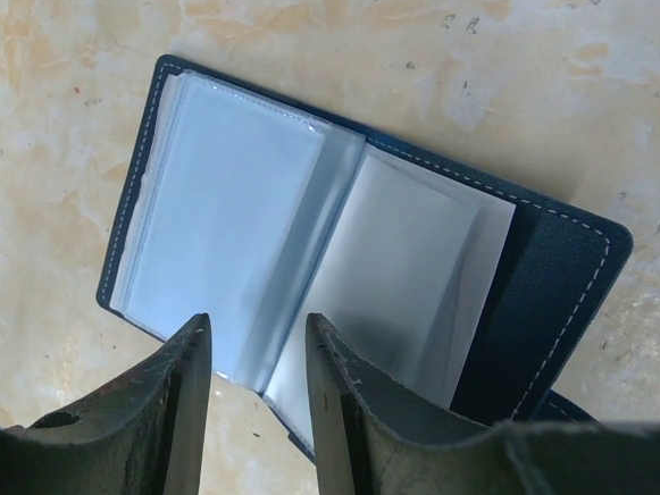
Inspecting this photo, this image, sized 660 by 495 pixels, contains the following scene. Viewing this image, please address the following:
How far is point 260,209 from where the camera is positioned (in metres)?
0.161

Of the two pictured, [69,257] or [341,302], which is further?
[69,257]

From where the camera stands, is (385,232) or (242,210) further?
(242,210)

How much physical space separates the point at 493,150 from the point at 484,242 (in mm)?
37

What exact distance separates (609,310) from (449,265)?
5.0cm

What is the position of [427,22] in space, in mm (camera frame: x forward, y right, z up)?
(146, 28, 65)

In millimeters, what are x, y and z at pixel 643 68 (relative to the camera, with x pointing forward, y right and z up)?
(132, 78, 45)

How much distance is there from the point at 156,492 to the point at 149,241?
4.90 inches

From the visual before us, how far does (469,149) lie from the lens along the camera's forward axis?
148mm

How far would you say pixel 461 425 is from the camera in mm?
73

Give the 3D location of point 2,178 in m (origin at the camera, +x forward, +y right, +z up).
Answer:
(0.214, -0.153, 0.033)

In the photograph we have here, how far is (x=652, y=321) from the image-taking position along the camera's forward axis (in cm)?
14.0

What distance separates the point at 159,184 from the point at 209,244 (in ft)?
0.100

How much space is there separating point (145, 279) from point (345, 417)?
128 mm

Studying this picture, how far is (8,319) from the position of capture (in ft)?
0.748

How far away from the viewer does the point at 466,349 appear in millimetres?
123

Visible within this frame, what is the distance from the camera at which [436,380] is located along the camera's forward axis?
0.418 ft

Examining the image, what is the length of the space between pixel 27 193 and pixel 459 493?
22.9cm

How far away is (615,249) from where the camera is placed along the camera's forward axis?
0.350ft

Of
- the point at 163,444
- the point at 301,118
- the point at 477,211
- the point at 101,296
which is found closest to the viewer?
the point at 163,444

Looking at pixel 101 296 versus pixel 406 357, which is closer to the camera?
pixel 406 357

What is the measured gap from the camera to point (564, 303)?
112 mm

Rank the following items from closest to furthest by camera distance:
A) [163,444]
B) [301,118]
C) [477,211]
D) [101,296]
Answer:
[163,444], [477,211], [301,118], [101,296]
